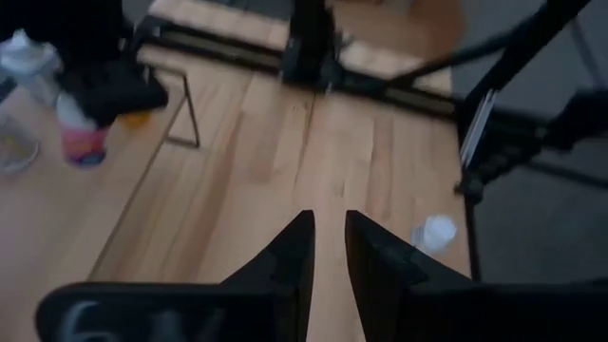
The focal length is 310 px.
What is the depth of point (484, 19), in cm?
264.6
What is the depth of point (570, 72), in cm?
250.2
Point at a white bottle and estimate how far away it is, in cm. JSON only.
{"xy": [433, 236], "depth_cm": 47.5}
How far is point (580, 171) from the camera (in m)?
1.954
